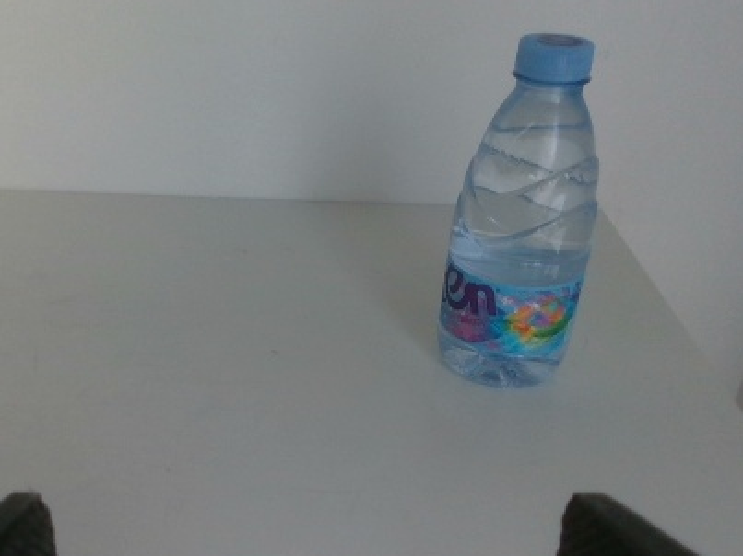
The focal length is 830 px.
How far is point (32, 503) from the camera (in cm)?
11.0
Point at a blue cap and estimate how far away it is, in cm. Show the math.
Pixel: (554, 57)
Edges: (517, 54), (590, 63)
Apparent size = sqrt((590 - 517)^2 + (63 - 54)^2) = 74 px
Physical size ≈ 3.0 cm
Distance from the camera = focal length * physical size / apparent size = 830 * 3.0 / 74 = 33.6 cm
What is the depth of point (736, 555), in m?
0.337
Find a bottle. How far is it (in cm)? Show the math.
Pixel: (526, 212)
Edges: (494, 386), (558, 35)
Apparent size = sqrt((558 - 494)^2 + (386 - 35)^2) = 357 px
Physical size ≈ 16.9 cm
Distance from the camera = focal length * physical size / apparent size = 830 * 16.9 / 357 = 39.3 cm
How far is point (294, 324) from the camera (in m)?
0.486
